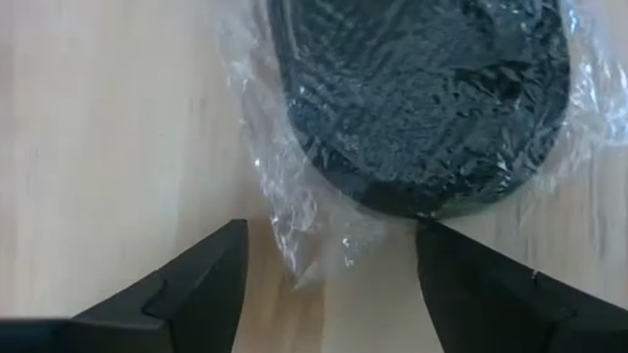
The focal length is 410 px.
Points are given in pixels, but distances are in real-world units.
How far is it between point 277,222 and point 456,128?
0.050 metres

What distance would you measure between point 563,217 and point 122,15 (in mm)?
132

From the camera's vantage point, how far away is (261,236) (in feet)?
0.360

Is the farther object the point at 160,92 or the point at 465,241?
the point at 160,92

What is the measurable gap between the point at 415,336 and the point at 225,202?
6.1 cm

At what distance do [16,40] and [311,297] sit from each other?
0.376 ft

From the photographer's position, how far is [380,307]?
4.22 inches

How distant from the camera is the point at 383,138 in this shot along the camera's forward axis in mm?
97

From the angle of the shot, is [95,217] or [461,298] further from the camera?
[95,217]

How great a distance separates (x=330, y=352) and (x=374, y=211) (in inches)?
1.54

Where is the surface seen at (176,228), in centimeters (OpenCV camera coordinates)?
(-3.8, 1.4, 11.2)

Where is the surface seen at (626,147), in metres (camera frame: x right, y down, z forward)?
(0.079, -0.007, 0.104)

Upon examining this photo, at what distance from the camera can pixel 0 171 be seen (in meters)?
0.116

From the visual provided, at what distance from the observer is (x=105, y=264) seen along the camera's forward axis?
0.113 meters

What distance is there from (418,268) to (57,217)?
102 millimetres

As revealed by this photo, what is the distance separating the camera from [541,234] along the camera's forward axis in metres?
0.105

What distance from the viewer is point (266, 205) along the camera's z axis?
0.355ft

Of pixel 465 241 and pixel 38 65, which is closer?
pixel 465 241

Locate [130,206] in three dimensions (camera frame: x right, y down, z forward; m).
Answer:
(-0.052, 0.008, 0.113)

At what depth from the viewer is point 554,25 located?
98 mm

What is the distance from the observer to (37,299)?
0.114 meters
